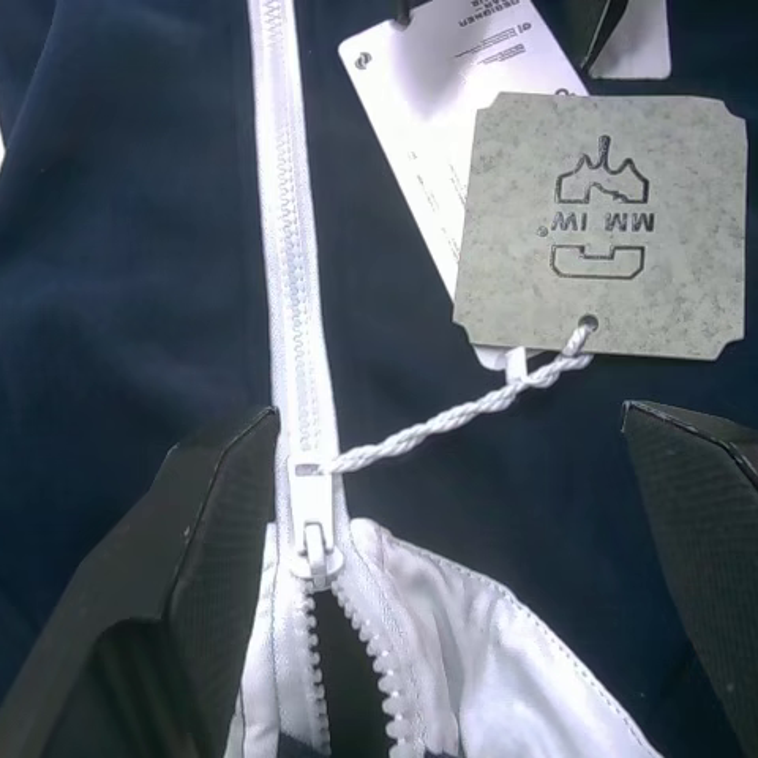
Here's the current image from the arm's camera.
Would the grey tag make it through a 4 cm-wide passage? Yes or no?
No
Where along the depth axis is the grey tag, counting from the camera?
Roughly 16.1 cm
